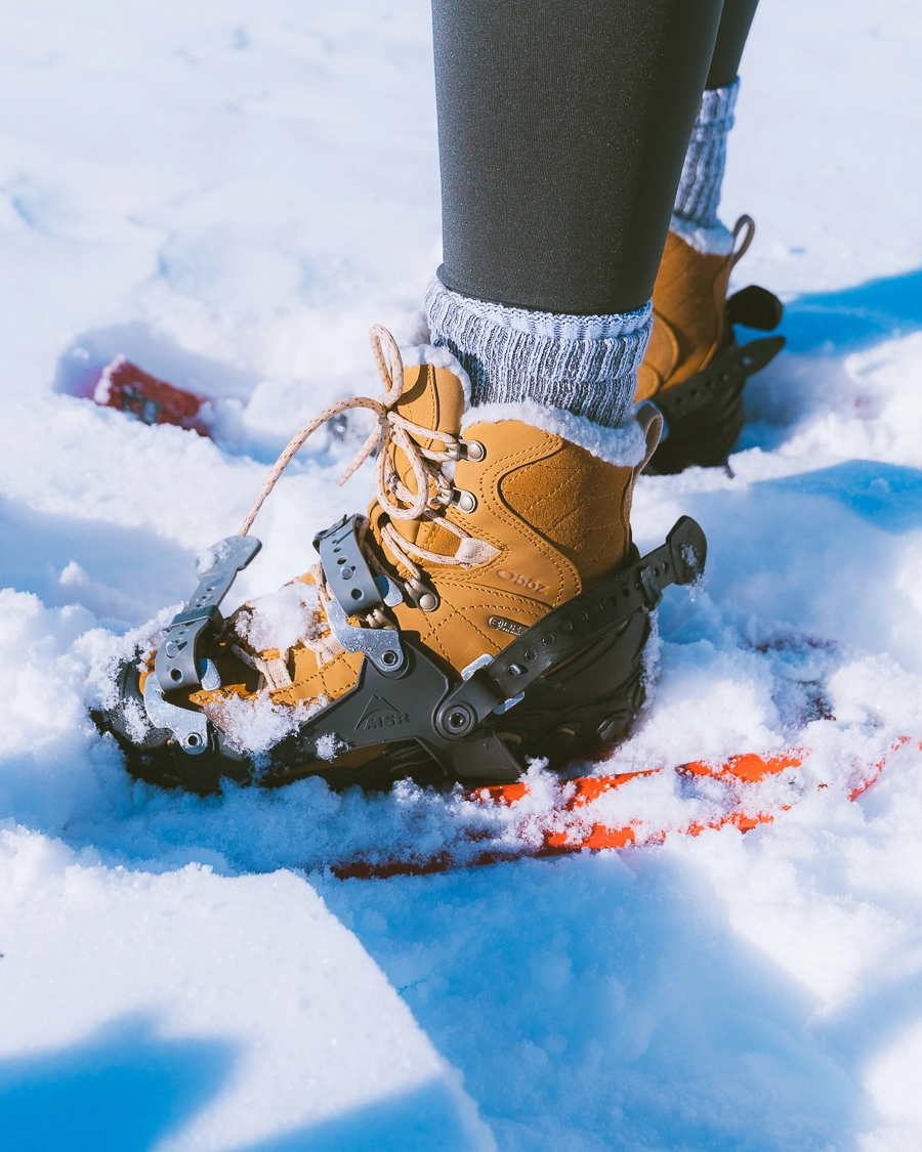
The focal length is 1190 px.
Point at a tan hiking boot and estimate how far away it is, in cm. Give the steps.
Location: (434, 606)
Edges: (163, 772), (656, 440)
Size in the image = sqrt((656 - 163)^2 + (772 - 440)^2) = 594 px
Physical size ≈ 30.2 cm
Depth = focal length * physical size / size in the image = 1190 * 30.2 / 594 = 60.5 cm
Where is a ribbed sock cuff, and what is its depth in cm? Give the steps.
Location: (543, 355)
Edges: (430, 328), (635, 376)
Size in the image = sqrt((635 - 430)^2 + (376 - 328)^2) = 211 px
Physical size ≈ 9.9 cm
Depth = focal length * physical size / size in the image = 1190 * 9.9 / 211 = 55.8 cm
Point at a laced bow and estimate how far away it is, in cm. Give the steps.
Location: (385, 471)
Edges: (371, 329), (445, 563)
Size in the image = sqrt((445 - 371)^2 + (563 - 329)^2) = 245 px
Physical size ≈ 12.1 cm
Depth = focal length * physical size / size in the image = 1190 * 12.1 / 245 = 58.8 cm
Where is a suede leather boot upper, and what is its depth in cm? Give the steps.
Location: (452, 547)
Edges: (200, 707), (656, 420)
Size in the image = sqrt((656 - 200)^2 + (707 - 420)^2) = 539 px
Physical size ≈ 26.9 cm
Depth = focal length * physical size / size in the image = 1190 * 26.9 / 539 = 59.4 cm
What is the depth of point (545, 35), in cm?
49.1
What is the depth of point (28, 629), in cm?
67.2
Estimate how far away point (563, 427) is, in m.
0.557
